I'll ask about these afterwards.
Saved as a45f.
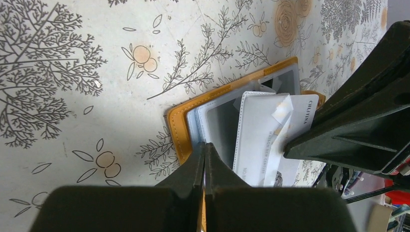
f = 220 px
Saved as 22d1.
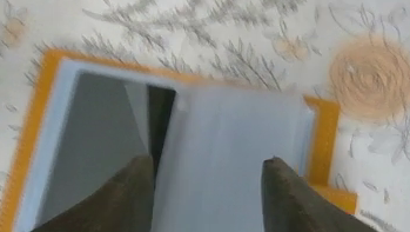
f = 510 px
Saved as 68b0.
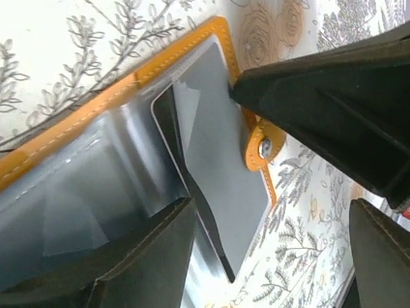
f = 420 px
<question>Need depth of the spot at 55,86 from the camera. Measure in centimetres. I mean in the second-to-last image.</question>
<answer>26.4 cm</answer>
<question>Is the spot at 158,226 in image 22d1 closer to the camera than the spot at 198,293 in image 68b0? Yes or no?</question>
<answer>No</answer>
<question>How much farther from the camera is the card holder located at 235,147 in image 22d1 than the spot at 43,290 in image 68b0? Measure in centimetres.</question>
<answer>17.1 cm</answer>
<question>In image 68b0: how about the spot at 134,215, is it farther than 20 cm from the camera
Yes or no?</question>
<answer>No</answer>
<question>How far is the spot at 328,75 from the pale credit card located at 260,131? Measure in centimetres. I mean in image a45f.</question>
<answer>20.5 cm</answer>
